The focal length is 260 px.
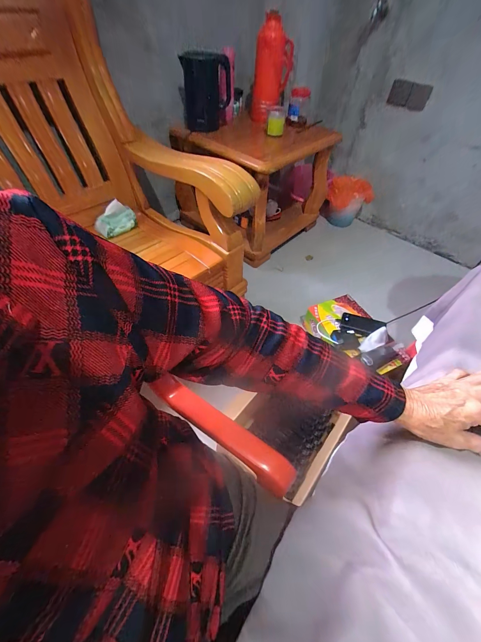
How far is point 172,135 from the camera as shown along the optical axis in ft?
3.895

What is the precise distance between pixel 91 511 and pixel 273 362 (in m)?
0.218

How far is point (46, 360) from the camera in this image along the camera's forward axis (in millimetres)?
158

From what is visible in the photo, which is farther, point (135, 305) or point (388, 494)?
point (388, 494)

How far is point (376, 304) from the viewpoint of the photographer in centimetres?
165.5

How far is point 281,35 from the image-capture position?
1.239 metres

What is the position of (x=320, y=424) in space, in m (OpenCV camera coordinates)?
(0.258, 0.334, 0.858)

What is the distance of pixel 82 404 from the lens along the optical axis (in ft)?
0.540

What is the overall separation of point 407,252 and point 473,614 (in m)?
1.881

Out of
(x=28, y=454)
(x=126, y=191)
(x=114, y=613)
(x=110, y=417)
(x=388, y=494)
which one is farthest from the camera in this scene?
(x=126, y=191)

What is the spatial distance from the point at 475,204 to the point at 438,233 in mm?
213

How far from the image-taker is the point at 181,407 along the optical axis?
383 millimetres

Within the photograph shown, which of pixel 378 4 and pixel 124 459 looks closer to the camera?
pixel 124 459

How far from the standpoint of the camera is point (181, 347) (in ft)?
0.792

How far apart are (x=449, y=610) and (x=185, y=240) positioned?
3.328ft

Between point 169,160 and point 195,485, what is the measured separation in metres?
0.923

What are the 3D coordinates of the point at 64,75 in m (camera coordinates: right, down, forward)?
(-0.524, -0.734, 0.791)

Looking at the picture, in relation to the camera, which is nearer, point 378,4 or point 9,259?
point 9,259

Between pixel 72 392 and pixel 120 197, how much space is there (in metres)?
1.078

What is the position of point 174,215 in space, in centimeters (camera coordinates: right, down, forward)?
(-39.1, -62.1, 156.6)

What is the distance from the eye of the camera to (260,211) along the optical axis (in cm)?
117.3

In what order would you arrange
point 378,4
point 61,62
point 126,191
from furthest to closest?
point 378,4, point 126,191, point 61,62

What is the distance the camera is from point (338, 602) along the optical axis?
0.882 feet
